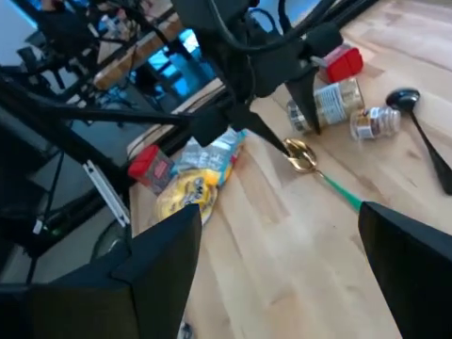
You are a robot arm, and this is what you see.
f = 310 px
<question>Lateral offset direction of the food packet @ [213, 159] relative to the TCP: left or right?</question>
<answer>left</answer>
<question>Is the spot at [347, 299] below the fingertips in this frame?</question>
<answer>yes</answer>
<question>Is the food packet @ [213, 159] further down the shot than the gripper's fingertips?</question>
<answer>no</answer>
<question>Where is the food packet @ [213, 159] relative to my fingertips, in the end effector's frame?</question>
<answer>left 3.5 inches, down 4.6 inches, forward 15.9 inches</answer>
